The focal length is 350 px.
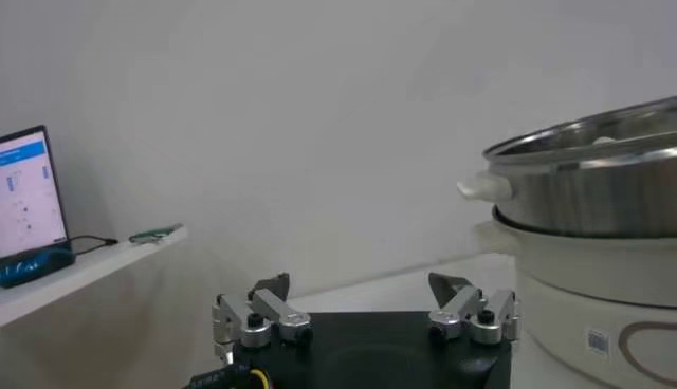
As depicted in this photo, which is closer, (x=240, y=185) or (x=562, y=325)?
(x=562, y=325)

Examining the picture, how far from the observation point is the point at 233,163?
2.370 feet

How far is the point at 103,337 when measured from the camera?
83.1 centimetres

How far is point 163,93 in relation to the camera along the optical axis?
71.4cm

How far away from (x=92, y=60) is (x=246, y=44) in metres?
0.34

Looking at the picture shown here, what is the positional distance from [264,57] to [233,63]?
0.217ft

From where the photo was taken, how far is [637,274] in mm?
258

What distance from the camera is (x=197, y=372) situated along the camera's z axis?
816 millimetres

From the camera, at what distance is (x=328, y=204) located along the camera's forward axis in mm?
714

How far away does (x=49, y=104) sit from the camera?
749 mm

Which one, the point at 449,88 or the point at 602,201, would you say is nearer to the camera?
the point at 602,201

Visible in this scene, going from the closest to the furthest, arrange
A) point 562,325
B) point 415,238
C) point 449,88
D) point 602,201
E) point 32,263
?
point 602,201, point 562,325, point 32,263, point 449,88, point 415,238

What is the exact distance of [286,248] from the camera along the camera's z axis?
74.3 centimetres

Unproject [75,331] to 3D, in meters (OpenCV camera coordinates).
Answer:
(-0.637, 0.317, 0.837)

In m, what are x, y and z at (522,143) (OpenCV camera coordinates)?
(0.242, -0.075, 0.457)

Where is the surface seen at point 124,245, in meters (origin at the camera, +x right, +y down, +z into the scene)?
(-0.348, 0.074, 0.563)

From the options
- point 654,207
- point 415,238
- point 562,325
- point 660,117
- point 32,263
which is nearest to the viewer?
point 654,207

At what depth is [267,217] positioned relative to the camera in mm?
734

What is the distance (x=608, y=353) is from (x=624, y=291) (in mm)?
59

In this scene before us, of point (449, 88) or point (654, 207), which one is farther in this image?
point (449, 88)

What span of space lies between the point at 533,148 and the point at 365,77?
0.33 m

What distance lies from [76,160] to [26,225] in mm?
164

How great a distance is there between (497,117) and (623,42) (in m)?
0.23
